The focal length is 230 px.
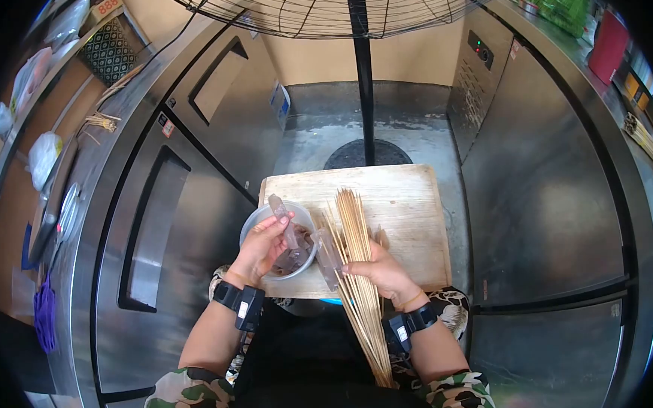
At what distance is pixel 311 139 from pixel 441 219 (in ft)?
2.801

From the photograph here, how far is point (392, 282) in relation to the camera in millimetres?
328

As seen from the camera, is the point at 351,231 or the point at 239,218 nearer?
the point at 351,231

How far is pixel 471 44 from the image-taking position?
573 mm

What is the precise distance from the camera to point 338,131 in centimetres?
117.1

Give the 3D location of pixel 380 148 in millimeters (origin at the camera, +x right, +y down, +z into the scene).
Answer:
(251, -262, 1048)

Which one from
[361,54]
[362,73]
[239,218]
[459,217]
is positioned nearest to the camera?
[361,54]

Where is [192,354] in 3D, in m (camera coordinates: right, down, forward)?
(-0.197, 0.217, 0.241)

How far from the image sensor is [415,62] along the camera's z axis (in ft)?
2.721

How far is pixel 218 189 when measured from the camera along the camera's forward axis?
55.9cm

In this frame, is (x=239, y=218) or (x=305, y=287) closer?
(x=305, y=287)

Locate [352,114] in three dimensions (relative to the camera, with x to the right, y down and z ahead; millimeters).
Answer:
(133, -456, 1109)

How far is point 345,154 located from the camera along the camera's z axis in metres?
1.069

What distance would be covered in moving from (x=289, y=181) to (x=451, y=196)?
2.470ft

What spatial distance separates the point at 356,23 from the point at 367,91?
0.215m

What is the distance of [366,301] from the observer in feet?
1.186

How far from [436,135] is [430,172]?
0.665 meters

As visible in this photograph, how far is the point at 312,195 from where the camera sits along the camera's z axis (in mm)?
614

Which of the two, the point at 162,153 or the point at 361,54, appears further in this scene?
the point at 361,54

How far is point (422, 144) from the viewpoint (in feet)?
3.596

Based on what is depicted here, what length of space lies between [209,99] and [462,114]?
37.09 inches

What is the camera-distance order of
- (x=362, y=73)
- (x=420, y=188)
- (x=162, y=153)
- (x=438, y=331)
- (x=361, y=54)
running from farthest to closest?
1. (x=420, y=188)
2. (x=362, y=73)
3. (x=361, y=54)
4. (x=162, y=153)
5. (x=438, y=331)

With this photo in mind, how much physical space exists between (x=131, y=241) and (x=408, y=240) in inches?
23.08
